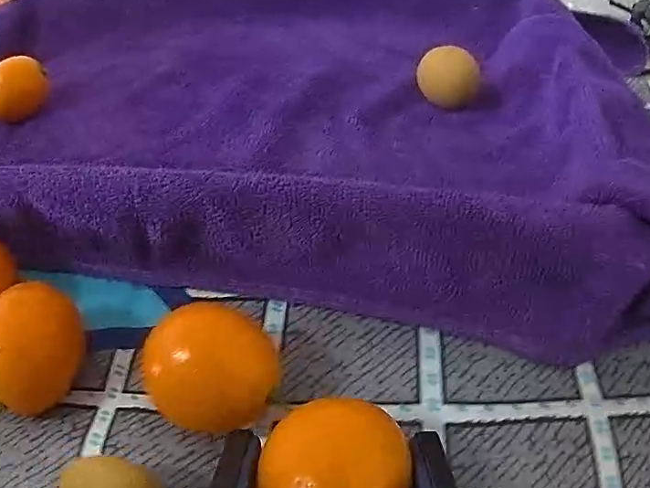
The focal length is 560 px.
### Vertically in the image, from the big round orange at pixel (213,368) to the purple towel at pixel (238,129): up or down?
Up

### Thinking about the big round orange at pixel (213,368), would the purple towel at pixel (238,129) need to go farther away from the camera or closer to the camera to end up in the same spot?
Closer

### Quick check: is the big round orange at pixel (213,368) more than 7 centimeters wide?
Nope

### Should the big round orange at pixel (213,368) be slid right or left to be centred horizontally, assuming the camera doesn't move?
Right

